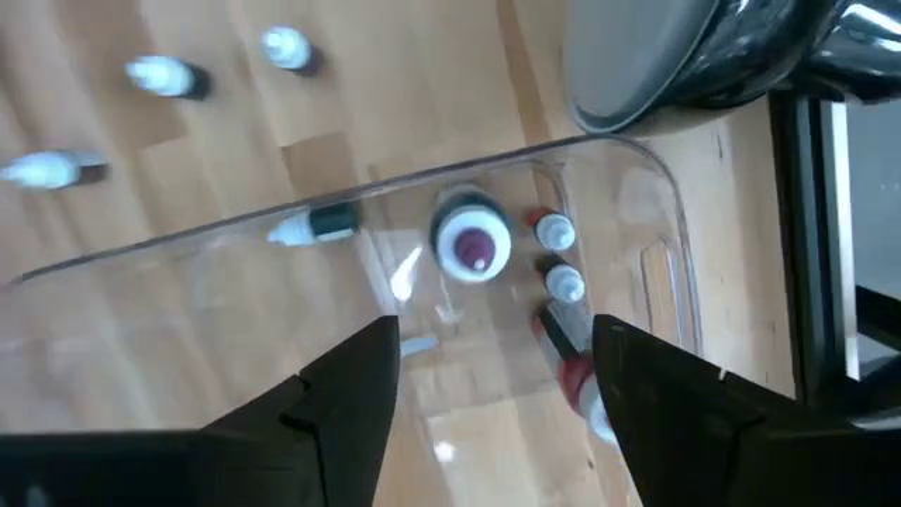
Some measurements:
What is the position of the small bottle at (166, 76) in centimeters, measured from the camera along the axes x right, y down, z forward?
(-13.6, -8.3, 21.1)

